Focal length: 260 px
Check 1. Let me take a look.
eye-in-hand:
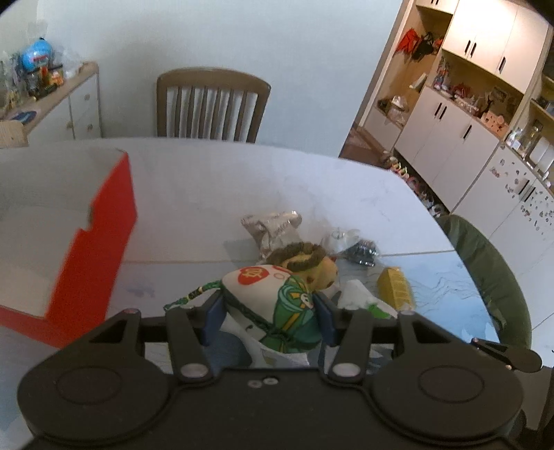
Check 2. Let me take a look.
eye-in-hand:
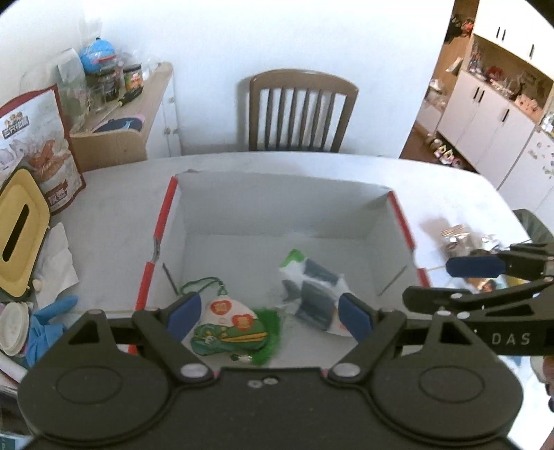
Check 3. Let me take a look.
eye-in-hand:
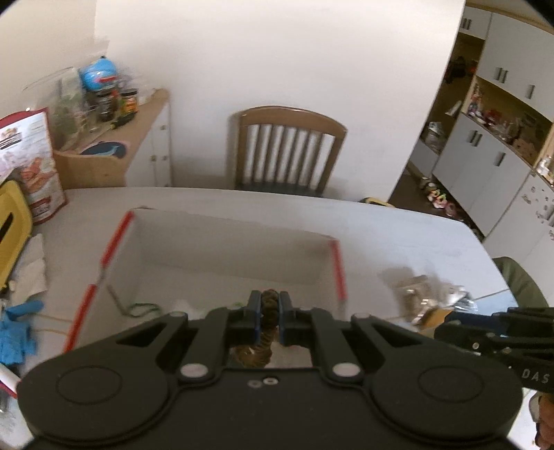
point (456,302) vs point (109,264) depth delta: 6.0 inches
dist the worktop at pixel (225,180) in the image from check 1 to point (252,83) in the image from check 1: 25.9 inches
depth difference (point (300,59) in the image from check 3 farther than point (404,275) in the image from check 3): 15.7 inches
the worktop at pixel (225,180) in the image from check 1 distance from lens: 16.9 inches
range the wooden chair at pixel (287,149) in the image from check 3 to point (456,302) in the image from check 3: 36.0 inches
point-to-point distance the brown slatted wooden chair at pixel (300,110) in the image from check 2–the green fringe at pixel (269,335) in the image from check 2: 39.1 inches
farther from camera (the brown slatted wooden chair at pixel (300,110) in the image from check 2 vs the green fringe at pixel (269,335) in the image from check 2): The brown slatted wooden chair
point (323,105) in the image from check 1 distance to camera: 45.0 inches
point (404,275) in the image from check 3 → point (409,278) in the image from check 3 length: 1.5 inches
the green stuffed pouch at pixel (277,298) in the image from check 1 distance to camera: 5.2 inches
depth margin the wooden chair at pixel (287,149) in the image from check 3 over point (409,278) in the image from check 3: 26.5 inches
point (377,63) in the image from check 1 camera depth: 38.8 inches
